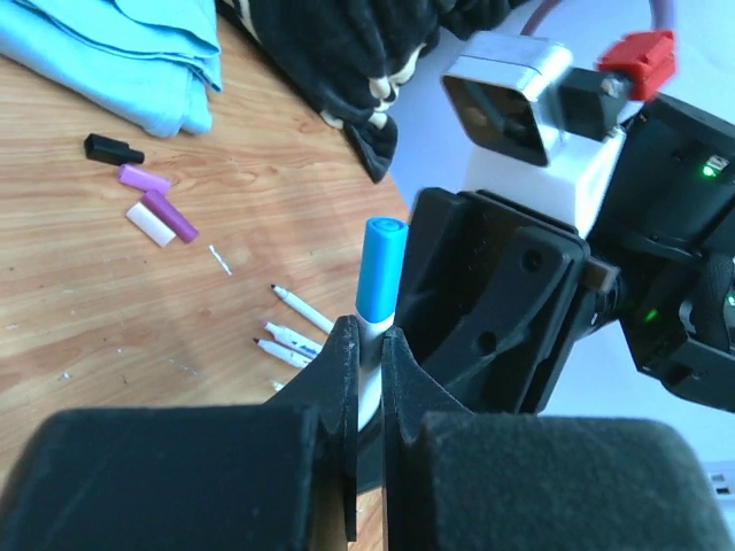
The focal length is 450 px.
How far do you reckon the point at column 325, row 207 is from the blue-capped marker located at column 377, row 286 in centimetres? Estimated: 35.9cm.
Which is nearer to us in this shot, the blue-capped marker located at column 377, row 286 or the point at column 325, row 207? The blue-capped marker located at column 377, row 286 is in front.
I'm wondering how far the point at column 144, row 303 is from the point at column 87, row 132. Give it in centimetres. Best guess: 12.0cm.
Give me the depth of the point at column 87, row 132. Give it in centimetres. The camera is 28.5cm from the point at column 87, row 132.
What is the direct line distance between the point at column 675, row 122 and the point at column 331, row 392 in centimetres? That's roughly 18.4cm.
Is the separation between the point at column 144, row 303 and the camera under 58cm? yep
